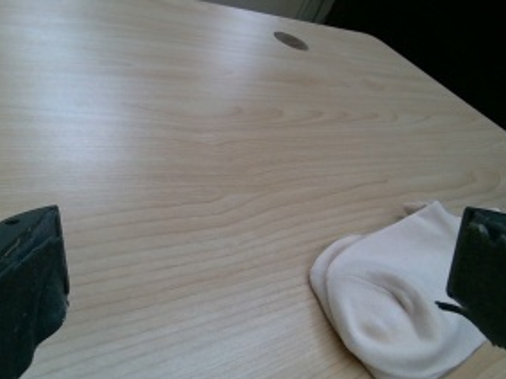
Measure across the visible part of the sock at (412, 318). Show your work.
Physical span ≈ 8.8 cm
Edge pixels: (377, 231), (437, 378)
Span in the image = √((437 - 377)² + (378 - 231)²) = 159 px
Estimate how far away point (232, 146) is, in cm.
27.1
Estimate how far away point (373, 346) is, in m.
0.178
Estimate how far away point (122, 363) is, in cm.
14.3
